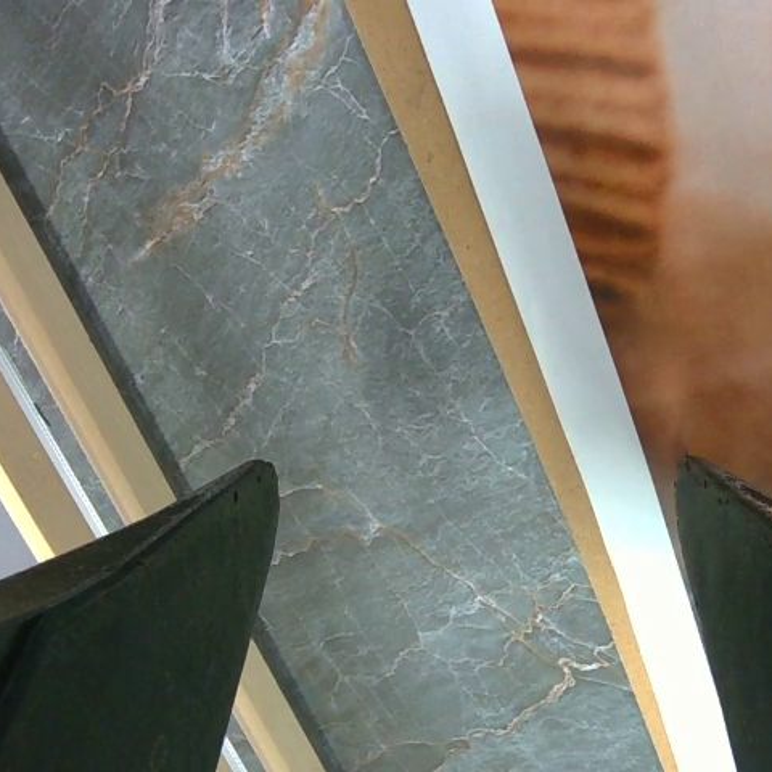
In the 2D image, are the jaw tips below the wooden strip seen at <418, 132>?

Yes.

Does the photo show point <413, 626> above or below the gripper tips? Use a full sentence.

In the photo, point <413, 626> is below the gripper tips.

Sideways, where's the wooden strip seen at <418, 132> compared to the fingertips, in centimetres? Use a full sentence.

The arm's lateral step to align the jaws with the wooden strip seen at <418, 132> is 1.1 cm left.

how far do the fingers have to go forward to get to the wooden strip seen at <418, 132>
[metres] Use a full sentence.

Looking down the gripper's axis, the fingertips are behind the wooden strip seen at <418, 132> by 0.053 m.

